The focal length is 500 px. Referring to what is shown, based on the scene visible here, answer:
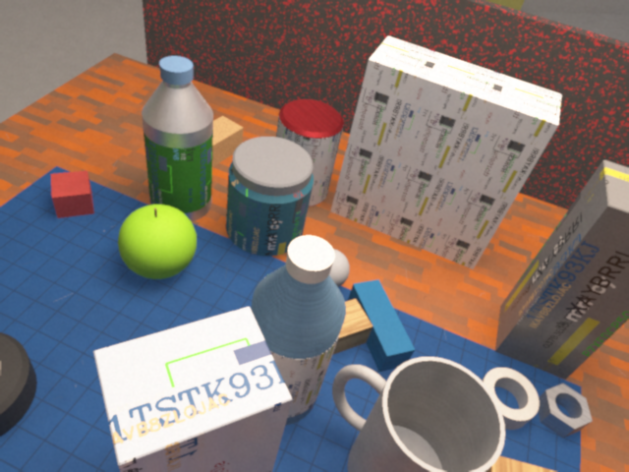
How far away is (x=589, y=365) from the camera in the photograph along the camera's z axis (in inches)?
20.57

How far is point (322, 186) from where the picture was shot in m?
0.604

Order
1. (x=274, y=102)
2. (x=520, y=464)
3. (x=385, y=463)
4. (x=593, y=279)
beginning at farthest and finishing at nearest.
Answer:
(x=274, y=102)
(x=593, y=279)
(x=520, y=464)
(x=385, y=463)

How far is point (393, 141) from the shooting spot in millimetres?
526

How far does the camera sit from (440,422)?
0.406m

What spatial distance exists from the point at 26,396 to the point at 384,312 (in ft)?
1.024

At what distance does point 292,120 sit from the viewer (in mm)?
551

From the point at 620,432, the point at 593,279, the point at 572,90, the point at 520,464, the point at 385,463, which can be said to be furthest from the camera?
the point at 572,90

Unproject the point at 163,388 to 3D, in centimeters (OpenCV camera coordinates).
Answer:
(-7.8, 7.9, 26.0)

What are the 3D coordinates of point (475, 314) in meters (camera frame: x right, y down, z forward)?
(0.174, 0.084, 0.546)

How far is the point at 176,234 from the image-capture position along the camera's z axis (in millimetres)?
474

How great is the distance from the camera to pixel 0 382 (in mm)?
379

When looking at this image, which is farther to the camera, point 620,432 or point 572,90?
point 572,90

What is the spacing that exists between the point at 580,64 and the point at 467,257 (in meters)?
0.323

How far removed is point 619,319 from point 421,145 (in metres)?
0.239

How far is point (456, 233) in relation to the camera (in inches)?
22.38

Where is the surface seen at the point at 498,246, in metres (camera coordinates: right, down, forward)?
(0.229, 0.013, 0.628)

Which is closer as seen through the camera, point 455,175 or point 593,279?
point 593,279

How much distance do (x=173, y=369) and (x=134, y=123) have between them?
500mm

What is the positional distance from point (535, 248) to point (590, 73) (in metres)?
0.254

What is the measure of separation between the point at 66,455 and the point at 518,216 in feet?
1.901

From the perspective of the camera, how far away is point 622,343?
0.550 meters
